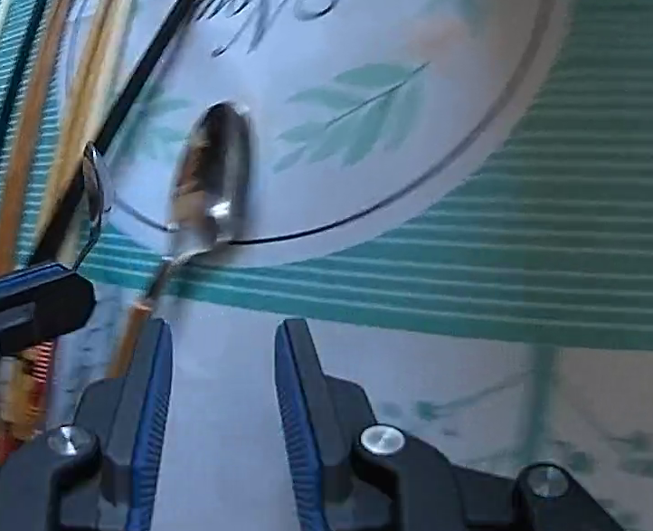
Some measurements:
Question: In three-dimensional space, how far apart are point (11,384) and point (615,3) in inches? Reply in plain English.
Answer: From point (11,384) to point (615,3) it is 9 in.

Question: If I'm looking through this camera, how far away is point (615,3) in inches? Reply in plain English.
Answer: The range from the camera to point (615,3) is 5 in.

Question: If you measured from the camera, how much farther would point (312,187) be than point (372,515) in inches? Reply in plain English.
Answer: Measured from the camera, point (312,187) sits behind point (372,515) by 3 in.

